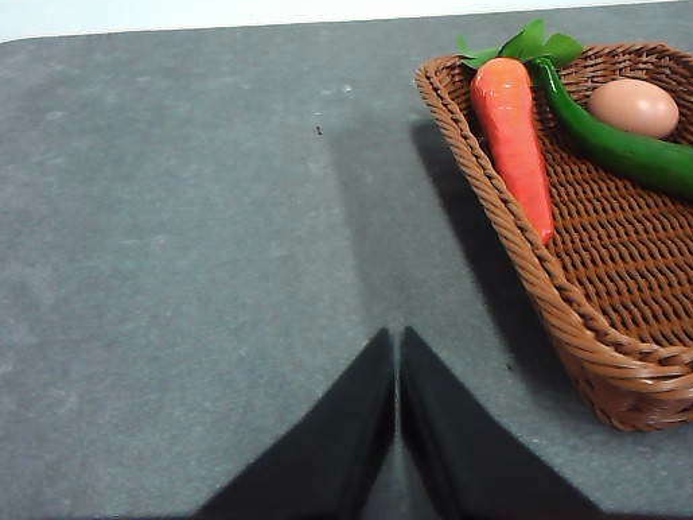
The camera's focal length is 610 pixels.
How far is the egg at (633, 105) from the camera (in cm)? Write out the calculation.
Real size ≈ 5.8 cm
Endpoints: (592, 92), (678, 120)
Apparent size = √((678 − 592)² + (120 − 92)²) = 90 px
Depth = focal length × real size / apparent size = 610 × 5.8 / 90 = 39.3 cm
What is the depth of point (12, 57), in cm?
62.8
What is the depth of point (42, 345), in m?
0.29
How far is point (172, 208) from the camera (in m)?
0.39
